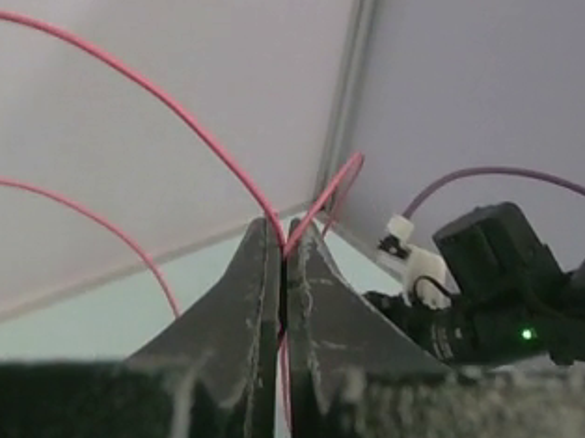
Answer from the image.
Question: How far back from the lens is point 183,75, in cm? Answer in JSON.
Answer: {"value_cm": 91.5}

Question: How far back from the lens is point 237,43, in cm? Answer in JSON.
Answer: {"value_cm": 94.9}

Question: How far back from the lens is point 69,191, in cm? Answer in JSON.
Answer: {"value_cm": 89.0}

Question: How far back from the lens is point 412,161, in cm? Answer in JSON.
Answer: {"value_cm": 109.5}

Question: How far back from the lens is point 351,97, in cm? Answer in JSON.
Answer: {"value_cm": 113.9}

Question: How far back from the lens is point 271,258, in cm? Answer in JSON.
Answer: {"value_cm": 12.0}

